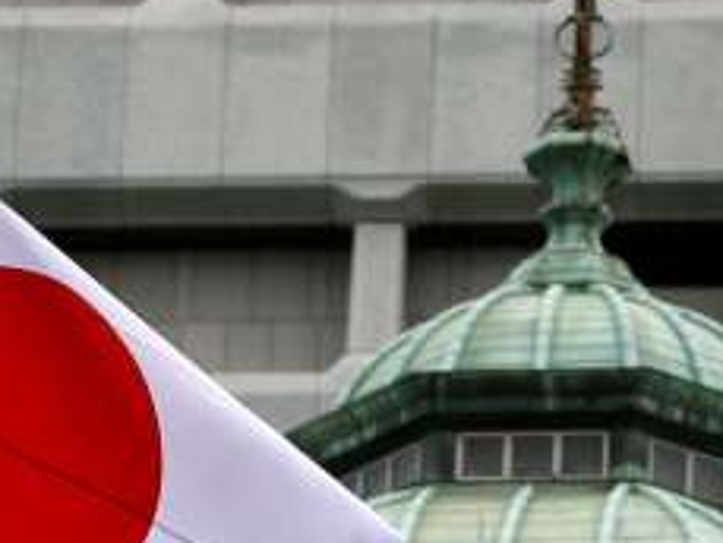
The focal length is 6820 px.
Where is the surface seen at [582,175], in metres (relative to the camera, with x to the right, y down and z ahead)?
(2.15, -0.94, 66.49)

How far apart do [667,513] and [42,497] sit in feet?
87.9

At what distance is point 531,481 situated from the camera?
6249 cm

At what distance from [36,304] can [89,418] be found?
640 millimetres

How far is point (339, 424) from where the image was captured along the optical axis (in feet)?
210

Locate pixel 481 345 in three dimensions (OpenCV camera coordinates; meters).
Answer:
(1.13, 0.70, 64.30)

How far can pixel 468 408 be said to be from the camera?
62.9 metres

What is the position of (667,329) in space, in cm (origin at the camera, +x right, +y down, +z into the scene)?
(293, 56, 6527)

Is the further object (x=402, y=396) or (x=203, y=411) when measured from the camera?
(x=402, y=396)

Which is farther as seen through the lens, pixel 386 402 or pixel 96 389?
pixel 386 402

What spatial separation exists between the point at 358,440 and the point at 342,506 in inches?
1132

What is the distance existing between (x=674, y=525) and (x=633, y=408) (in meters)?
2.35

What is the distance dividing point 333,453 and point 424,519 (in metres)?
3.41

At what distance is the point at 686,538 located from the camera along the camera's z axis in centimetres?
5974

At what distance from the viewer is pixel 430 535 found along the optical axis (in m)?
60.2

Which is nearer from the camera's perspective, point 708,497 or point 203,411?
point 203,411

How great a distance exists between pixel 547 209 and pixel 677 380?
465 centimetres

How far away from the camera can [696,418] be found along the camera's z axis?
6291cm

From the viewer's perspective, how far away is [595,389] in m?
62.6

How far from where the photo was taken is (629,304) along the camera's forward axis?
65.5m

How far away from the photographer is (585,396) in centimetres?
6259
